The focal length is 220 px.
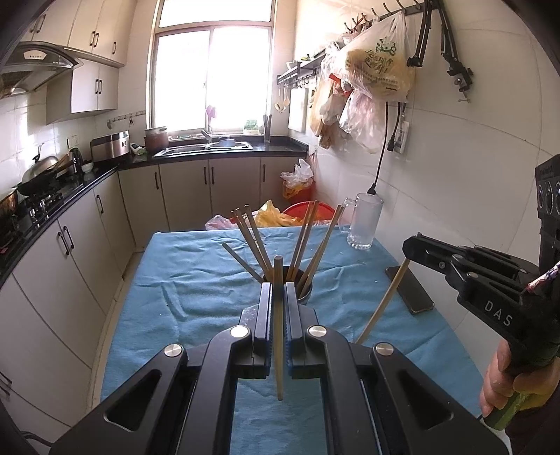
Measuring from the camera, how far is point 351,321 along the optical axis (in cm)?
38.4

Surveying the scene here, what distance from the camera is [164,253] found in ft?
1.699

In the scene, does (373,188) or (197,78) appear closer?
(373,188)

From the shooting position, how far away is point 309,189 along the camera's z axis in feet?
4.623

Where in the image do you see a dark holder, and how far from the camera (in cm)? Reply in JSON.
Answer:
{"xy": [307, 295], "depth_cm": 31.8}

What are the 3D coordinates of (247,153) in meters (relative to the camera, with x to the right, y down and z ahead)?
(-0.210, -0.550, 1.398)

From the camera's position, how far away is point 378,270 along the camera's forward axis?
20.59 inches

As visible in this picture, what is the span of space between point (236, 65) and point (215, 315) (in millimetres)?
2072

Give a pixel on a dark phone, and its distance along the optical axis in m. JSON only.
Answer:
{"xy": [410, 289], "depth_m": 0.447}

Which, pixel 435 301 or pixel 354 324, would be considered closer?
pixel 354 324

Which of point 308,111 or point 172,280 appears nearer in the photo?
point 172,280

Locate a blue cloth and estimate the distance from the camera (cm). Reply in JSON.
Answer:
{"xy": [196, 276], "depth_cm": 46.1}

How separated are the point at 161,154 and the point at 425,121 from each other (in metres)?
1.627

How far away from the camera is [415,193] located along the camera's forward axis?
23.12 inches

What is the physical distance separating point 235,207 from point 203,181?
1.028 feet

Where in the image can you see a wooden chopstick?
(278, 350)

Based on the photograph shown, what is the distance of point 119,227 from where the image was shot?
4.186 feet

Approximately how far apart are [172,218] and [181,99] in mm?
1151

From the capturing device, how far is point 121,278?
1.259 meters

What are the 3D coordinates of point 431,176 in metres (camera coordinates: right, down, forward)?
(0.459, -0.170, 0.512)

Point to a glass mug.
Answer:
(363, 224)

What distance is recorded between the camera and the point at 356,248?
1.989 feet
